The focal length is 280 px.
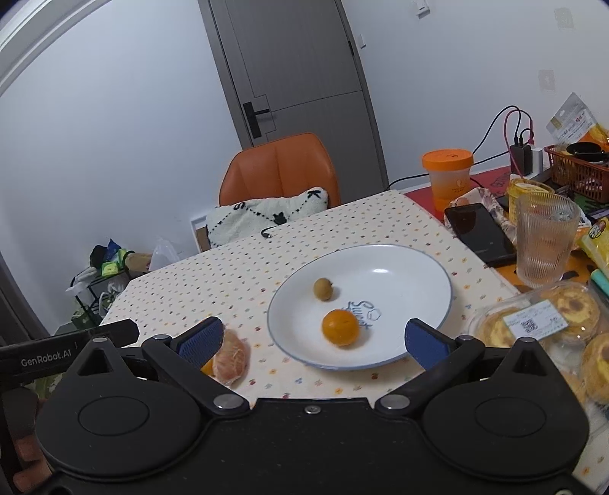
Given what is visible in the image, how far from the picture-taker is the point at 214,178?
5.700 feet

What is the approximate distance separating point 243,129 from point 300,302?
5.163 feet

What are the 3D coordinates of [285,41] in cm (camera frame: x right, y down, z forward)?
(-17.6, -132.5, 142.9)

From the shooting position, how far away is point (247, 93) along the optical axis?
1.538 m

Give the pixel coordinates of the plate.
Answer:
[426,267]

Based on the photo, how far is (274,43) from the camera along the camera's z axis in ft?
4.672

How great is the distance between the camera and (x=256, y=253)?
22.36 inches

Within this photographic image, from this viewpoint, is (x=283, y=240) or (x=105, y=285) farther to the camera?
(x=105, y=285)

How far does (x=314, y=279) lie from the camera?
15.18 inches

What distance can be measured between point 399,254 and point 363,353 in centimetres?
14.8

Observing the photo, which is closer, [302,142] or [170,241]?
[302,142]

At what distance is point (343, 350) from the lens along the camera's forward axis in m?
0.287

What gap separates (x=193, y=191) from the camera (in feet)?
5.703

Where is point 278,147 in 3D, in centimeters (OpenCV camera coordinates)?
(-14.0, -41.3, 106.6)

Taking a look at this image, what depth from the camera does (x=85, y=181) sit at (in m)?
1.518

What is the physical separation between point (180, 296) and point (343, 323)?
353mm

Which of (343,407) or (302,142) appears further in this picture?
(302,142)

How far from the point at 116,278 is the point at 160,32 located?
172.3cm
